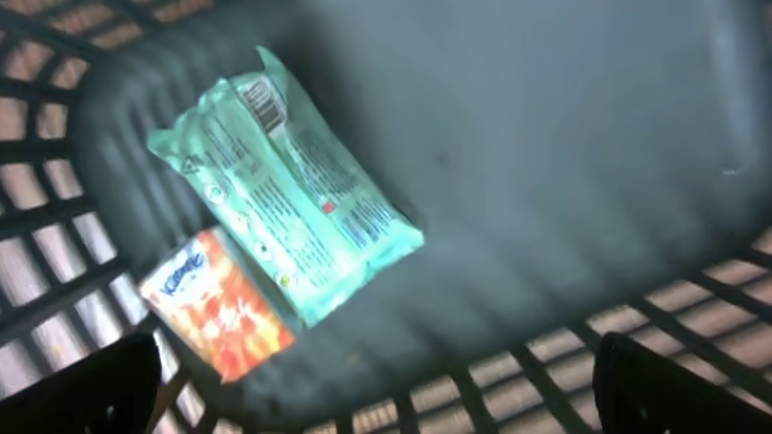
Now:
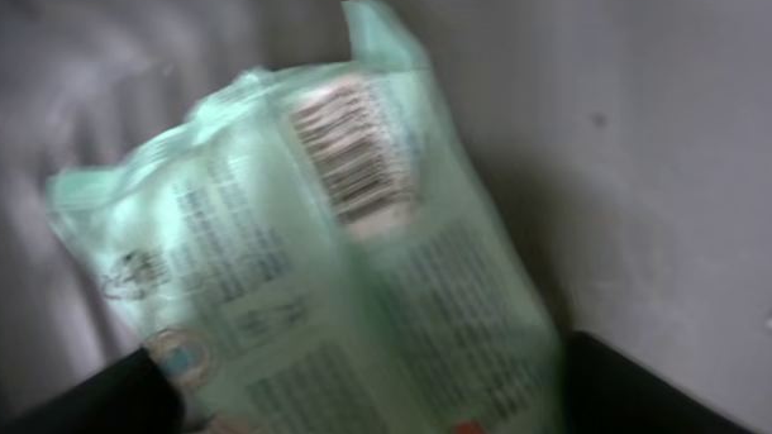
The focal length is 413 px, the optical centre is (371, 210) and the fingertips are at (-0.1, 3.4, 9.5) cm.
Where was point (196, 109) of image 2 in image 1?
[201, 97]
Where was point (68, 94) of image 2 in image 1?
[126, 96]
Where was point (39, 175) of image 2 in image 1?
[115, 135]
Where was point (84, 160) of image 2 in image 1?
[135, 125]
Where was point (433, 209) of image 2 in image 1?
[296, 122]
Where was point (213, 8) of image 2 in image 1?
[191, 52]
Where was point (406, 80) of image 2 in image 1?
[278, 76]
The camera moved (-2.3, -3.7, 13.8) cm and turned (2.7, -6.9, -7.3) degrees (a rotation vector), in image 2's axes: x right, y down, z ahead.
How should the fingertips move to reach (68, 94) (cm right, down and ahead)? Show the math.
Same point in image 1: (126, 96)
Lens distortion: small
Without the rotation = (126, 96) rotated by (-2.7, 6.9, 7.3) degrees = (205, 98)
Shift in x = 205 − 68 = 137 px
Pixels from centre = 205 − 371 = -166 px
Depth = (focal length × move right − pixels from centre × move ahead) ÷ shift = (413 × (-2.3) − (-166) × 13.8) ÷ 137 = (-949.9 − (-2290.8)) ÷ 137 = 1340.9 ÷ 137 = 9.8 cm
Right of the camera = (x − centre x) × depth ÷ focal length = (68 − 371) × 9.8 ÷ 413 = -7.2 cm
Down from the camera = (y − centre y) × depth ÷ focal length = (94 − 210) × 9.8 ÷ 413 = -2.8 cm
From the fingertips = (right, down, depth) − fingertips = (-7.2, -2.8, 9.8) − (-0.1, 3.4, 9.5) = (-7.1, -6.2, 0.3) cm
Would closing now pinch that exact spot? no
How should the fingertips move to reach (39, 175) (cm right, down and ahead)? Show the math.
Same point in image 1: (115, 135)
Lens distortion: small
Without the rotation = (115, 135) rotated by (-2.7, 6.9, 7.3) degrees = (190, 132)
Shift in x = 190 − 39 = 151 px
Pixels from centre = 190 − 371 = -181 px
Depth = (focal length × move right − pixels from centre × move ahead) ÷ shift = (413 × (-2.3) − (-181) × 13.8) ÷ 151 = (-949.9 − (-2497.8)) ÷ 151 = 1547.9 ÷ 151 = 10.3 cm
Right of the camera = (x − centre x) × depth ÷ focal length = (39 − 371) × 10.3 ÷ 413 = -8.3 cm
Down from the camera = (y − centre y) × depth ÷ focal length = (175 − 210) × 10.3 ÷ 413 = -0.9 cm
From the fingertips = (right, down, depth) − fingertips = (-8.3, -0.9, 10.3) − (-0.1, 3.4, 9.5) = (-8.2, -4.3, 0.8) cm
Would closing now pinch that exact spot? no
